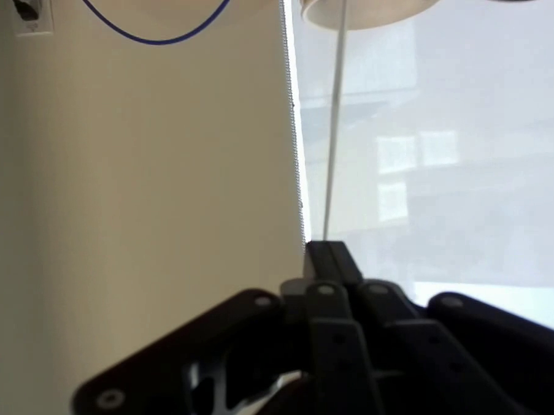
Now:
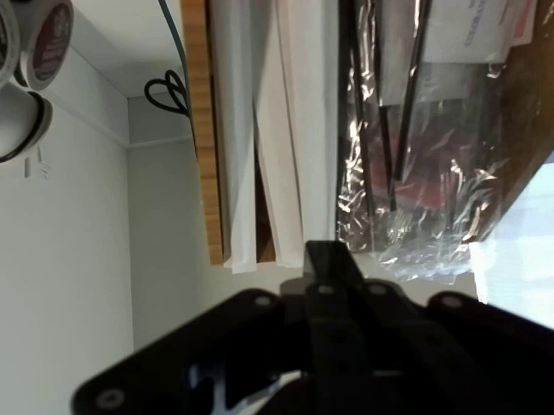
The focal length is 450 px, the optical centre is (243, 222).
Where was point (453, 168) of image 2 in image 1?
out of view
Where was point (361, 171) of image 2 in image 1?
out of view
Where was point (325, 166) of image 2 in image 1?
out of view
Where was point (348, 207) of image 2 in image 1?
out of view
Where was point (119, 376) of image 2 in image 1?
on the gripper
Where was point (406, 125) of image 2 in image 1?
out of view
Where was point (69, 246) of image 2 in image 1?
out of view
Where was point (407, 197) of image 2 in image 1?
out of view
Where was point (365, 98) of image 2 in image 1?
out of view
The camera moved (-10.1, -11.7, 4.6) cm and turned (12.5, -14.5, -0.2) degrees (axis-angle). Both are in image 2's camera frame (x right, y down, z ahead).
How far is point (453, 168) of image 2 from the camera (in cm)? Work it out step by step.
Match in image 1: out of view, so can't triangulate
Estimated depth ≈ 23.5 cm
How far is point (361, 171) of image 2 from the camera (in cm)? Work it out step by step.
Match in image 1: out of view, so can't triangulate
Estimated depth ≈ 23.8 cm
